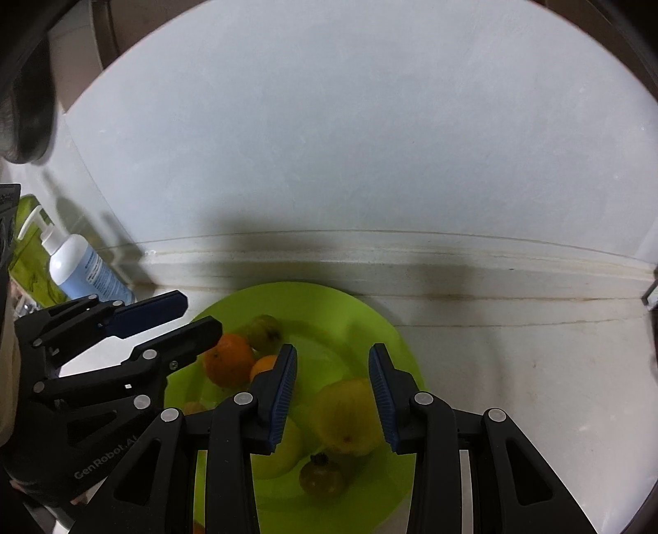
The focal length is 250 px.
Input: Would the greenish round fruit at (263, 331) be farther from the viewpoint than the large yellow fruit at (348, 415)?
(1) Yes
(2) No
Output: 1
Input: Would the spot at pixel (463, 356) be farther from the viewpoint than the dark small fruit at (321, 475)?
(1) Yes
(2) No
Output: 1
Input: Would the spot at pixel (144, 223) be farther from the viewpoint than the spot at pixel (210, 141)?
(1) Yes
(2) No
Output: 1
